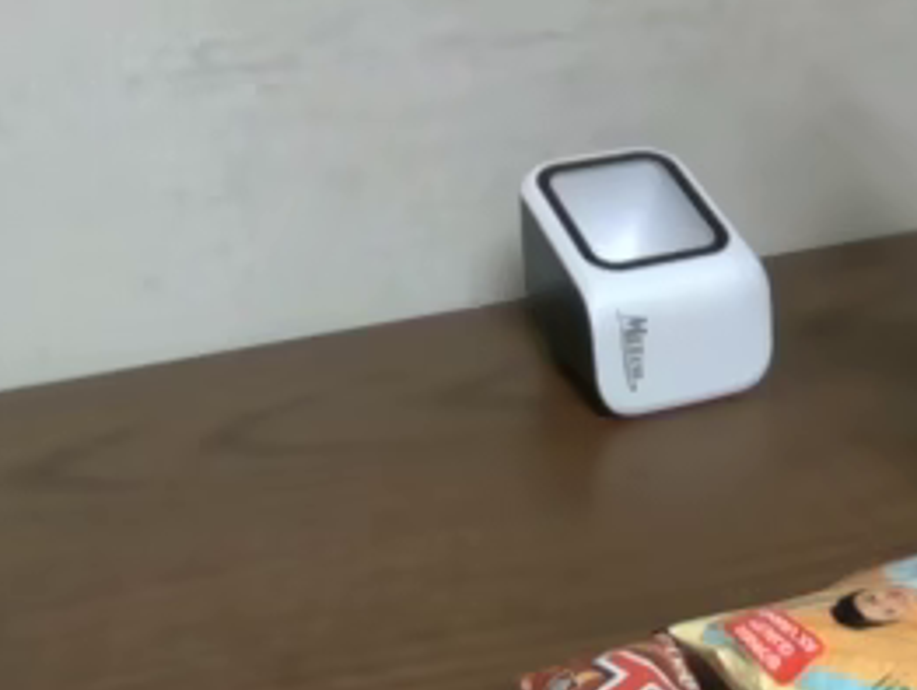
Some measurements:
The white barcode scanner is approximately 11 cm in width.
